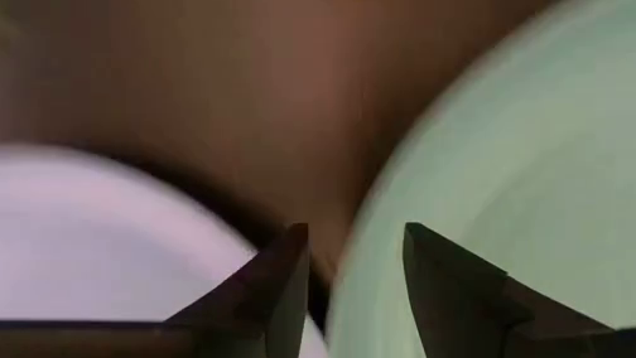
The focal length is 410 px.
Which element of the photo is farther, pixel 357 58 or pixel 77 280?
pixel 77 280

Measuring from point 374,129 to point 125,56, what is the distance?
107 mm

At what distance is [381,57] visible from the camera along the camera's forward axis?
153 mm

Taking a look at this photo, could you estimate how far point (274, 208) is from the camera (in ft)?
0.554

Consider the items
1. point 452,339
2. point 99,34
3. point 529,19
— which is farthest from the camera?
point 99,34

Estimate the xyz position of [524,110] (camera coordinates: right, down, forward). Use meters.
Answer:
(0.075, -0.025, 0.148)

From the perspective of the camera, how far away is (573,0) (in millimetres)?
140

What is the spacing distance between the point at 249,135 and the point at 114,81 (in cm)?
6.3

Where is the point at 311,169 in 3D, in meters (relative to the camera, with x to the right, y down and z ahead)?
(-0.003, -0.004, 0.164)

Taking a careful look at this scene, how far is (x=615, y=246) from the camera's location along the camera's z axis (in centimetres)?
15.2

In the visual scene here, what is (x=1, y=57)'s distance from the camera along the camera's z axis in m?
0.176

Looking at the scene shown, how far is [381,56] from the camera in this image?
6.00 inches

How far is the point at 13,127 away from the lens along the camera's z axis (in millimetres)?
181

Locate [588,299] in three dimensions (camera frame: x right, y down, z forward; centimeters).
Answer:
(10.3, 4.6, 15.6)

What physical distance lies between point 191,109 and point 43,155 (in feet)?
0.219

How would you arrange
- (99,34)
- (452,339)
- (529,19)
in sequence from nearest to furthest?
1. (452,339)
2. (529,19)
3. (99,34)

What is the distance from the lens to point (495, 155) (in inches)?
5.99

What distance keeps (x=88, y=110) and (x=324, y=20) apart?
10.8 centimetres

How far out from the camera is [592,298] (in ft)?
0.511

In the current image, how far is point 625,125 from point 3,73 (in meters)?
0.253

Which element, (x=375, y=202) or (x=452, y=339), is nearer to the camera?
(x=452, y=339)

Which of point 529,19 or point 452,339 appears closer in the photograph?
point 452,339

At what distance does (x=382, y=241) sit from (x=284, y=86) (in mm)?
73
